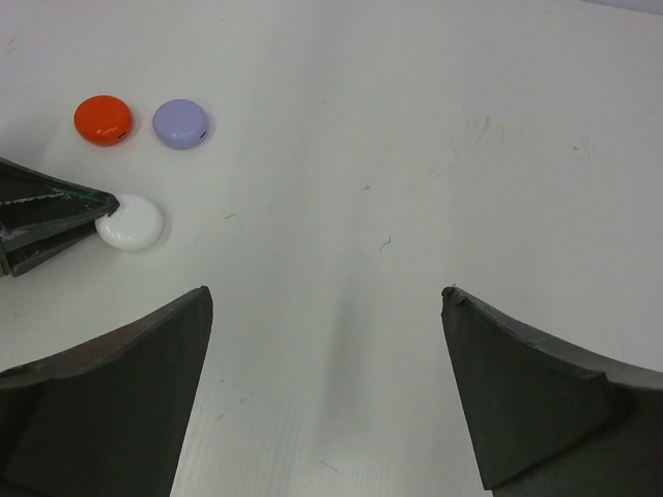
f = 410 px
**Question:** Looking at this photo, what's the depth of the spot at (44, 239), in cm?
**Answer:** Approx. 29.1 centimetres.

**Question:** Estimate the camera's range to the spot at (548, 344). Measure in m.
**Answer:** Approx. 0.092 metres.

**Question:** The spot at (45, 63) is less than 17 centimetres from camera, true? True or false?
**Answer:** False.

